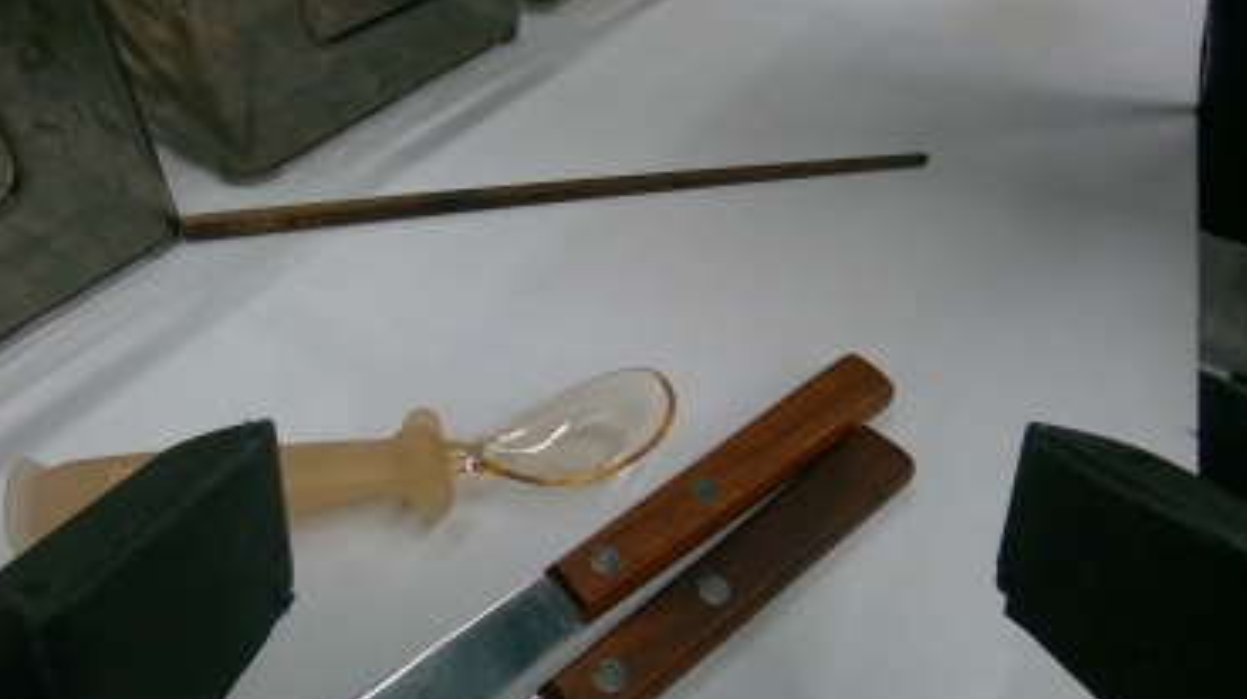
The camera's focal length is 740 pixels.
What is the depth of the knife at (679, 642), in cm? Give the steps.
Actual span ~ 1.3 cm
Edges: (650, 606), (697, 664)
Apparent span = sqrt((697 - 650)**2 + (664 - 606)**2) = 75 px
Depth = focal length * actual span / apparent span = 740 * 1.3 / 75 = 12.8 cm
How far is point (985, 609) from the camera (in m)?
0.155
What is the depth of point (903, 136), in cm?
28.8
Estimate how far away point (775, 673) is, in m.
0.141
